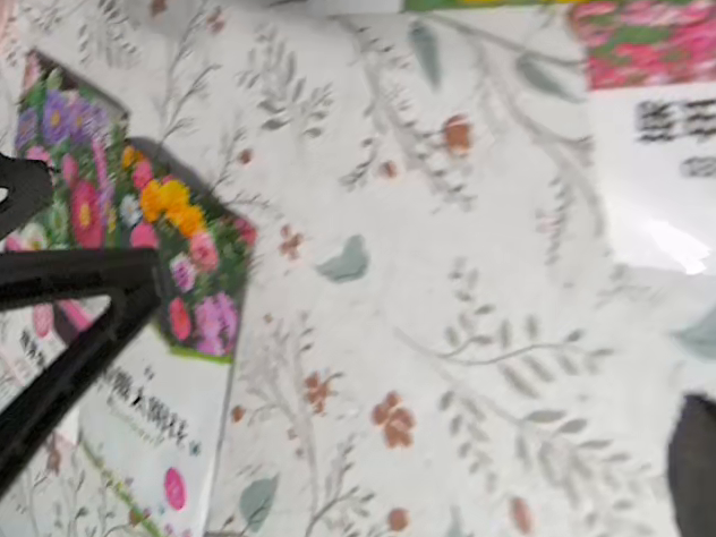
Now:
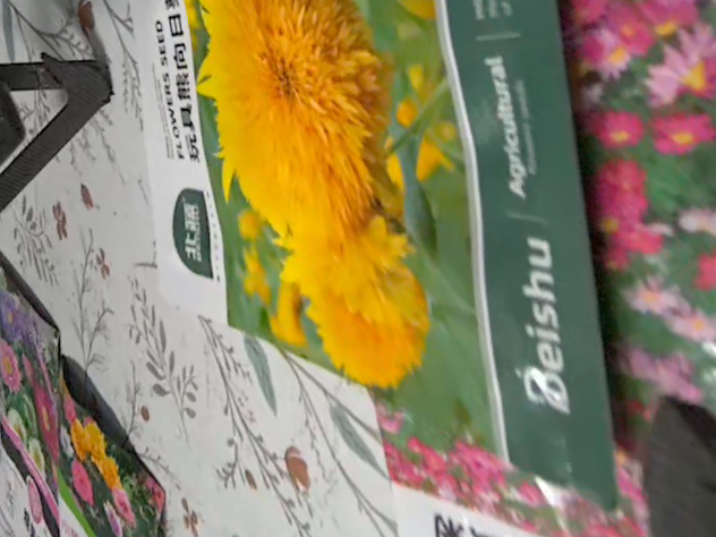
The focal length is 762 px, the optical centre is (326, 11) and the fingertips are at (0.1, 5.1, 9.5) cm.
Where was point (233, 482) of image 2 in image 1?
[363, 181]
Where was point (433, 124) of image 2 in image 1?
out of view
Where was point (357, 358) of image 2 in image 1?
out of view
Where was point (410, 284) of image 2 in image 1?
out of view
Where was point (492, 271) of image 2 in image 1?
out of view
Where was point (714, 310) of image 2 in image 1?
out of view
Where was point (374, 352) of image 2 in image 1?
out of view
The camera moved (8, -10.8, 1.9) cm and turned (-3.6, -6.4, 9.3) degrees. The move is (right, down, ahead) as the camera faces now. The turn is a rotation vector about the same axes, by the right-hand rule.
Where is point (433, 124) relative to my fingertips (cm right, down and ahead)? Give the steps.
Match in image 1: out of view, so can't triangulate
Depth ≈ 15.5 cm
Right of the camera ≈ 2.2 cm
Down from the camera ≈ 2.1 cm
Offset = (right, down, depth) − fingertips = (2.2, 2.1, 15.5) − (0.1, 5.1, 9.5) = (2.1, -3.0, 6.0) cm
Between the fingers? no
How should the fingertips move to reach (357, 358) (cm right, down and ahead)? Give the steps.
Match in image 1: out of view, so can't triangulate
Depth ≈ 18.2 cm
Right of the camera ≈ 0.7 cm
Down from the camera ≈ 7.7 cm
Offset = (right, down, depth) − fingertips = (0.7, 7.7, 18.2) − (0.1, 5.1, 9.5) = (0.6, 2.6, 8.7) cm
Between the fingers? no
